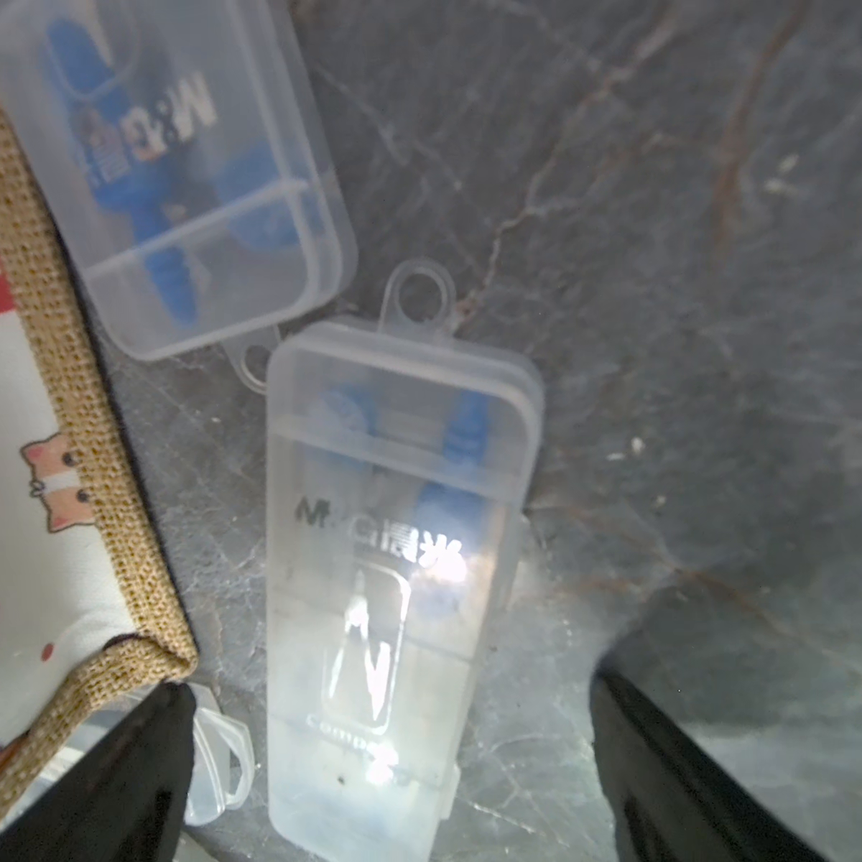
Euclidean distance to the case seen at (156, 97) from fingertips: 11.0 cm
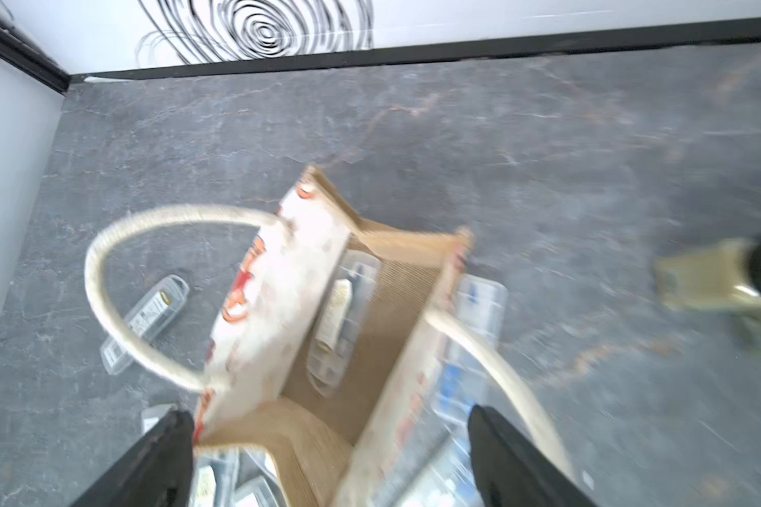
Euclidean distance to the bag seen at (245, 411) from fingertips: 22.8 cm
